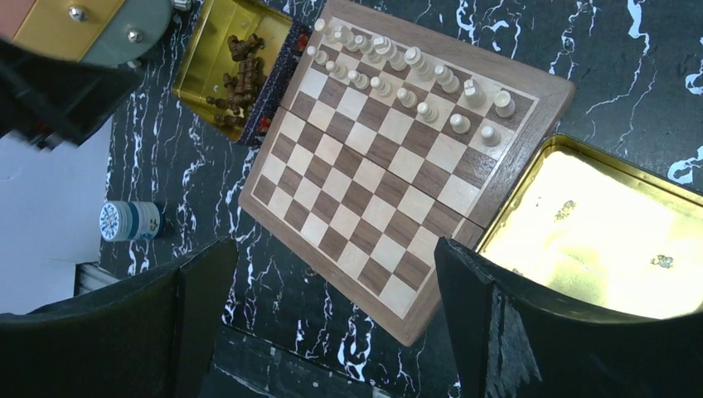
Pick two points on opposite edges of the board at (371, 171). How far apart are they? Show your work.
Physical size ~ 28.4 cm
Edges: (311, 266), (455, 41)
Size in the image = sqrt((455 - 311)**2 + (266 - 41)**2) = 267 px
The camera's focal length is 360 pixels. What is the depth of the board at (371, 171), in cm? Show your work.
Depth = focal length * physical size / size in the image = 360 * 28.4 / 267 = 38.3 cm
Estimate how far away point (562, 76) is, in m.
0.320
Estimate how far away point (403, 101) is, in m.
0.356
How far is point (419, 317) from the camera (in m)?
0.354
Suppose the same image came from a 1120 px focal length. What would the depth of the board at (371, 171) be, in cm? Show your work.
Depth = focal length * physical size / size in the image = 1120 * 28.4 / 267 = 119.1 cm
